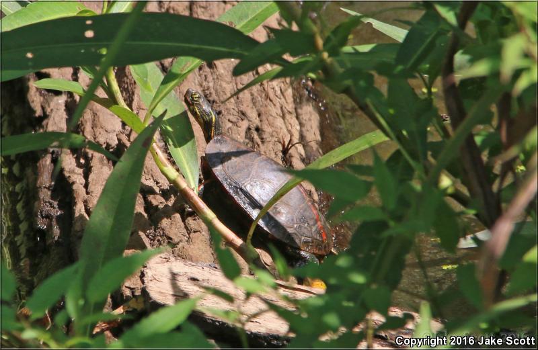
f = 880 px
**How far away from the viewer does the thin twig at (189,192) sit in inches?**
31.1 inches.

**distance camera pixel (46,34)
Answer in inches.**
Depth: 22.4 inches.

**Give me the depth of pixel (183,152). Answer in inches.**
Estimated at 32.6 inches.

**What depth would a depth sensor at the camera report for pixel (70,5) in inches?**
29.0 inches from the camera.

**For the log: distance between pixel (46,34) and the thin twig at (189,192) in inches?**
The distance is about 10.1 inches.

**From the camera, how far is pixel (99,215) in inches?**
It's 23.6 inches away.

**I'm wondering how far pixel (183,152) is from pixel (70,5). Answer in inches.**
I get 6.9 inches.

